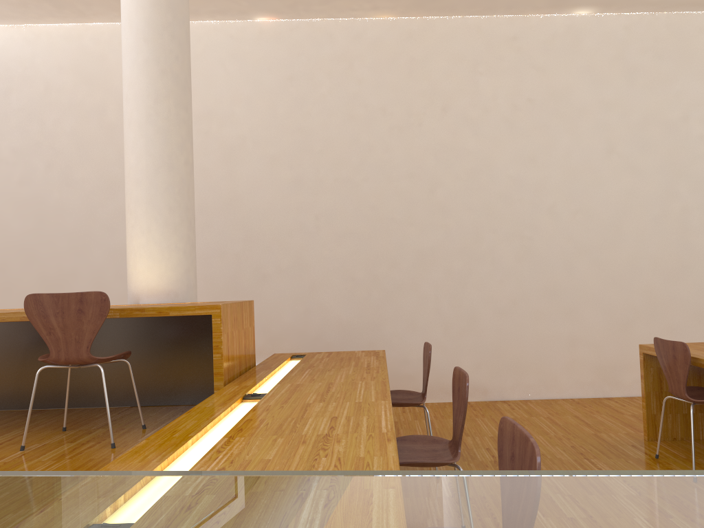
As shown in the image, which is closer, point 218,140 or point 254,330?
point 254,330

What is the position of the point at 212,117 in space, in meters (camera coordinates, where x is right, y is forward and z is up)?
(-1.26, 5.52, 1.33)

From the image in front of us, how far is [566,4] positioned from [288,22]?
2435 mm

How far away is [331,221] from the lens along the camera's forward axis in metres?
5.44

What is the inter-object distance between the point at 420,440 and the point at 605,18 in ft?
14.8

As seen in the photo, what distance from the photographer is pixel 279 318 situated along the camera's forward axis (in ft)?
17.8

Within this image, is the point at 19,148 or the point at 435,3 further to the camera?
the point at 19,148

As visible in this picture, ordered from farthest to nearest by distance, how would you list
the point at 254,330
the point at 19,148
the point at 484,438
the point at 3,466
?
the point at 19,148, the point at 484,438, the point at 254,330, the point at 3,466

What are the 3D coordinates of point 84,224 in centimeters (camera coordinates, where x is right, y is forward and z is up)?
(-243, 553, 36)

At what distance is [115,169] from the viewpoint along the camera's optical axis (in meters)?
5.54

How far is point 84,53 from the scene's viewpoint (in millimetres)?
5589

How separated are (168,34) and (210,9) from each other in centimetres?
171

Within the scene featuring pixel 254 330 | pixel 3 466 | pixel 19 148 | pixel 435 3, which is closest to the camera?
pixel 3 466

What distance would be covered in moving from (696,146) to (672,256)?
98 cm

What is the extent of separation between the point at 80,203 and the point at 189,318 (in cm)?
257

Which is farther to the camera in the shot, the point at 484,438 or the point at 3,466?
the point at 484,438

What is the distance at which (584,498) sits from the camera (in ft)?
2.78

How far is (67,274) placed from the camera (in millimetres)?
5524

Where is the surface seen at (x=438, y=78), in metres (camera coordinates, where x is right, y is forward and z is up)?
(0.77, 5.45, 1.66)

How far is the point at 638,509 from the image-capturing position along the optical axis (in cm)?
84

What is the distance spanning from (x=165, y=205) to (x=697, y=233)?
14.6 ft

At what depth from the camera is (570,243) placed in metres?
5.35

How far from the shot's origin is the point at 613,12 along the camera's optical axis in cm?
539
